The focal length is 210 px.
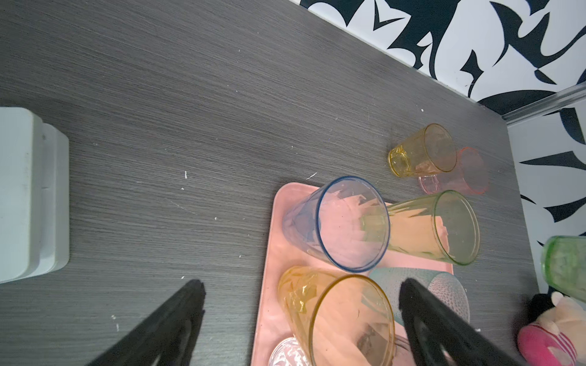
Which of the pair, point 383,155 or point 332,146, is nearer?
point 332,146

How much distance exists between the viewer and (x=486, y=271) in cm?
46.7

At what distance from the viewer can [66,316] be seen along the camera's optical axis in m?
0.206

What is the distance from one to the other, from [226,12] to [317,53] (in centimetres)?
17.8

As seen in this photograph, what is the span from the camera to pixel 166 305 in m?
0.078

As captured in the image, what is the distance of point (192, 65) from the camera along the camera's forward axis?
0.309m

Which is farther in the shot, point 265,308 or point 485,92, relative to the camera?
point 485,92

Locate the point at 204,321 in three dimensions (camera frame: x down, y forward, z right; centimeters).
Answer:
(16.6, 24.7, -11.6)

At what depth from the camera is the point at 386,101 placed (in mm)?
464

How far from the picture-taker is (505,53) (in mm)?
513

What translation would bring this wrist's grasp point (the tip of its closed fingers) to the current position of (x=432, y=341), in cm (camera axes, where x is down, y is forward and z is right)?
(0.2, -2.5, 4.5)

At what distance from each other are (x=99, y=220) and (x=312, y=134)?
12.07 inches

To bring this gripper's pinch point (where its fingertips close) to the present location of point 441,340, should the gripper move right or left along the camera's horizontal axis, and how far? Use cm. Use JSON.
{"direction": "right", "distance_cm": 4.5}

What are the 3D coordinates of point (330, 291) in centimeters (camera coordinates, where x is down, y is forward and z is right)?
(8.9, 16.8, 2.5)

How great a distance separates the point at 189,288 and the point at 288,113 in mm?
307

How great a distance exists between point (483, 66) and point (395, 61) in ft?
0.857

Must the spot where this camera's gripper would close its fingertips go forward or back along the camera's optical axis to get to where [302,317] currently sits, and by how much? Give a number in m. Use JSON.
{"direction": "forward", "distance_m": 0.081}

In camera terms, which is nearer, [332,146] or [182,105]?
[182,105]

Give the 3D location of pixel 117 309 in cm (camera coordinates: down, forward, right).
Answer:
(13.6, 22.1, -19.8)

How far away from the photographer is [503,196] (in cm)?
56.7

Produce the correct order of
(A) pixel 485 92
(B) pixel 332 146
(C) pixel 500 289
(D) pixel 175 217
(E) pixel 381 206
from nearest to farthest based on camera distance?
1. (E) pixel 381 206
2. (D) pixel 175 217
3. (B) pixel 332 146
4. (C) pixel 500 289
5. (A) pixel 485 92

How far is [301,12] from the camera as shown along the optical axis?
42.1cm

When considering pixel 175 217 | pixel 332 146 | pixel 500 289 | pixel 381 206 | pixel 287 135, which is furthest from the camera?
pixel 500 289

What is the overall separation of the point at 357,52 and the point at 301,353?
0.533 m

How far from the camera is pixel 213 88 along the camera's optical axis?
1.031 ft

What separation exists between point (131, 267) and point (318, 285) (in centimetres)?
21.5

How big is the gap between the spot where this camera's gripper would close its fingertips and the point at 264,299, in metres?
0.214
